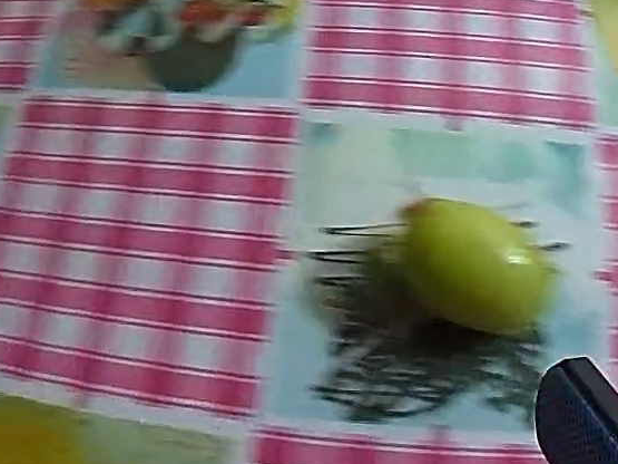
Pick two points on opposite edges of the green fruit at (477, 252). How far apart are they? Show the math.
Physical size ≈ 3.8 cm
Opposite edges: (456, 324), (490, 209)
Size in pixels = √((490 - 456)² + (324 - 209)²) = 120 px
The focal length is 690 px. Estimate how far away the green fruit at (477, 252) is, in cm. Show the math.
Depth = focal length × physical size / size in pixels = 690 × 3.8 / 120 = 21.9 cm
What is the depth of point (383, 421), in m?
0.21
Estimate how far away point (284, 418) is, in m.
0.22
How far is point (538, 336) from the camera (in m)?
0.22
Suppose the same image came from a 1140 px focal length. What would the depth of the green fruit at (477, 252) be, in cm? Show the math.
Depth = focal length × physical size / size in pixels = 1140 × 3.8 / 120 = 36.1 cm
